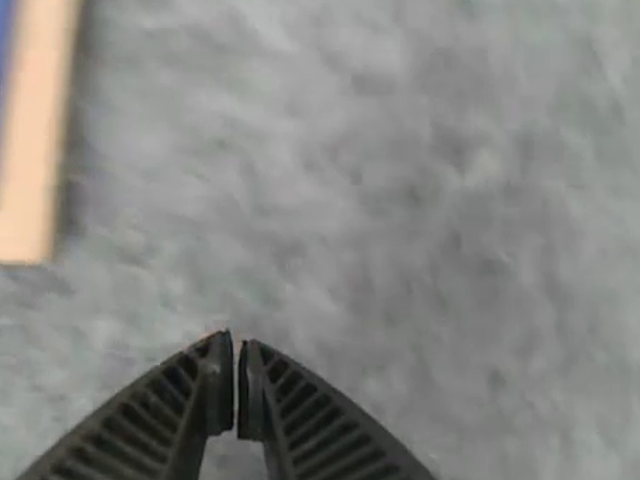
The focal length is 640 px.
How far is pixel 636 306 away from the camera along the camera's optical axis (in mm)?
168

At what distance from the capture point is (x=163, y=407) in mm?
100

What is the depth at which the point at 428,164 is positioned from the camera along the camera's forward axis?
152 mm

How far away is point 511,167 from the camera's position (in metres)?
0.159

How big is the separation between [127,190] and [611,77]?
0.125 meters

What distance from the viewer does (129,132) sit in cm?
13.0

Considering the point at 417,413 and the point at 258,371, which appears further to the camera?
the point at 417,413

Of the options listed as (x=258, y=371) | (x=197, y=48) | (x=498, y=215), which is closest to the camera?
(x=258, y=371)

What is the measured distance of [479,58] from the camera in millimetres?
158

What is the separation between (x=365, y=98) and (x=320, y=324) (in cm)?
5.3

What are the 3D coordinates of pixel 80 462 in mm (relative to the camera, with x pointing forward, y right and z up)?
(89, -34, -32)

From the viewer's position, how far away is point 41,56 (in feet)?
0.388

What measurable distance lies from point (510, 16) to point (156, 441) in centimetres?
13.0

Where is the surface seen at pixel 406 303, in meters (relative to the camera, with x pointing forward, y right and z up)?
(0.147, 0.020, -0.015)

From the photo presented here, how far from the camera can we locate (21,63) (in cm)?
11.8

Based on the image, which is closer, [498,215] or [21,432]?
[21,432]

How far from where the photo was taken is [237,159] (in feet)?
0.451

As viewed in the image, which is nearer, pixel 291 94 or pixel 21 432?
pixel 21 432

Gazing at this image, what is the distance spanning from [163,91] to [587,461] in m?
0.132

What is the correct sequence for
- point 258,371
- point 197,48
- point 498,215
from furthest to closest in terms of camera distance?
1. point 498,215
2. point 197,48
3. point 258,371

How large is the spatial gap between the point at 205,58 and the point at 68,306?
0.196 feet

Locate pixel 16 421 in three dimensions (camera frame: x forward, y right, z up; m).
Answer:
(0.119, -0.059, -0.035)

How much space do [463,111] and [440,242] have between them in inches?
1.26
